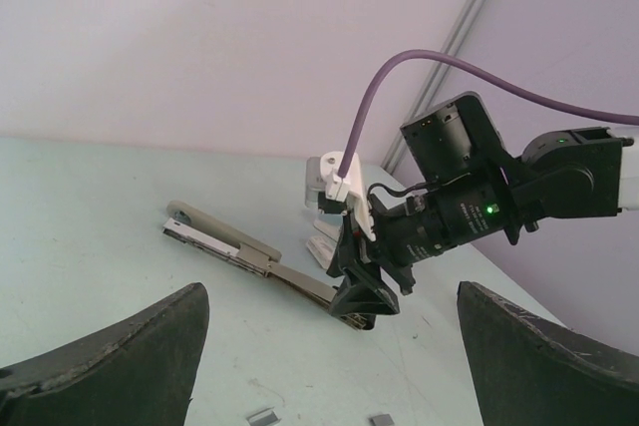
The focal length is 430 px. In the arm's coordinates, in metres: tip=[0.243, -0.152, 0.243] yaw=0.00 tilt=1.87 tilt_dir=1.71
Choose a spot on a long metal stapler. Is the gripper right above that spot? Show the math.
Long metal stapler: at (192, 226)
Going straight down, the gripper lands: below the picture
Error right in the picture ~ -0.097 m
Error up in the picture ~ 0.346 m
Picture right, in the arm's axes = (cos(yaw), sin(yaw)) = (cos(0.00), sin(0.00)) = (1.000, 0.000)
Picture up, in the arm's axes = (-sin(yaw), cos(yaw)) = (0.000, 1.000)
Move = error right * picture right + error up * picture up = -0.097 * (1.000, 0.000) + 0.346 * (0.000, 1.000) = (-0.097, 0.346) m
New position = tip + move = (0.243, -0.152) + (-0.097, 0.346) = (0.146, 0.194) m
Length of the move = sqrt((-0.097)**2 + 0.346**2) = 0.359 m
Lined up (within 0.02 m)? 0.359 >= 0.02, so no
